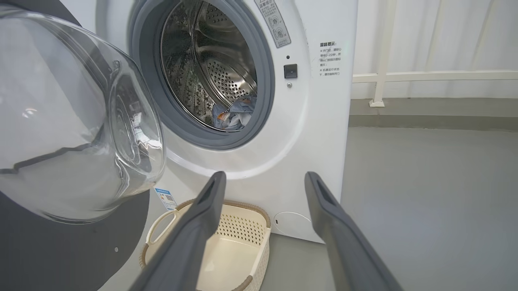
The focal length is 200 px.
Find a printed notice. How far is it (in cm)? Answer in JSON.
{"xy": [330, 59], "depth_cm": 27.7}
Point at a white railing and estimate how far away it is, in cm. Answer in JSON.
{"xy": [382, 77], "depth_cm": 86.2}
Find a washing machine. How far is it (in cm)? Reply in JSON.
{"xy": [243, 61], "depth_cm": 64.8}
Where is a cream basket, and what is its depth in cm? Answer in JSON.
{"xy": [234, 262], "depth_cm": 51.7}
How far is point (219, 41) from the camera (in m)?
0.619
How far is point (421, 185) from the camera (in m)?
0.645
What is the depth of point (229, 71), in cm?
67.9
